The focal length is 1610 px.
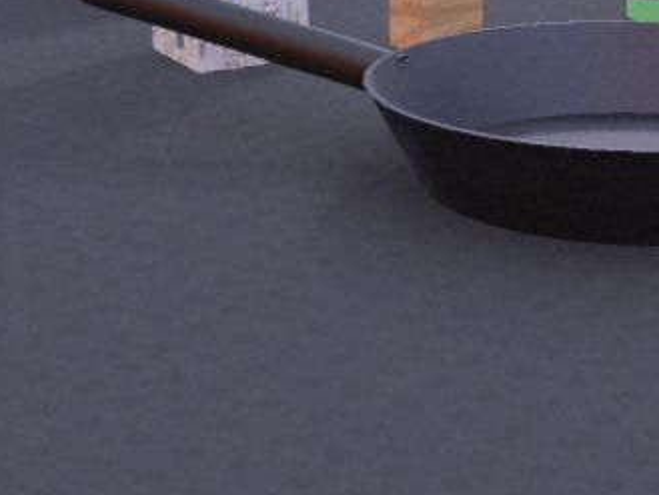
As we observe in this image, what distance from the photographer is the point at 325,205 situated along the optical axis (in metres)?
0.672

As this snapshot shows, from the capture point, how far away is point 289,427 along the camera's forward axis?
474 millimetres

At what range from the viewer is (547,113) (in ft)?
2.572

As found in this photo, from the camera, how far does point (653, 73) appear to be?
0.788 metres

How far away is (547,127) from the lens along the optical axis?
2.508 feet

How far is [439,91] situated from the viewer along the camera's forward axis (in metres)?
0.754

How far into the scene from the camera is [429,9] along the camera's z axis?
0.936 m

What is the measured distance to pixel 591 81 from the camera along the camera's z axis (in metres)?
0.791
